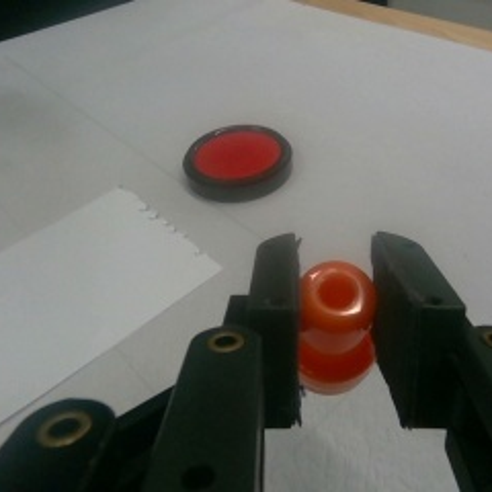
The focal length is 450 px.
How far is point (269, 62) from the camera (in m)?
0.41
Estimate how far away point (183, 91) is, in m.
0.38
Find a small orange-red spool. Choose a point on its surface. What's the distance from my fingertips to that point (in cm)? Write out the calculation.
Where the fingertips would meet: at (331, 271), depth ≈ 11.2 cm
Small orange-red spool: at (337, 292), depth ≈ 9.6 cm
Forward = object depth - fingertip depth = 9.6 - 11.2 = -1.6 cm
Right of the fingertips ≈ 0.0 cm
Down from the fingertips ≈ 0.3 cm
Total distance = √(forward² + right² + down²) = √((-1.6)² + 0.0² + 0.3²) = 1.6 cm
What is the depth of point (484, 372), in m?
0.06
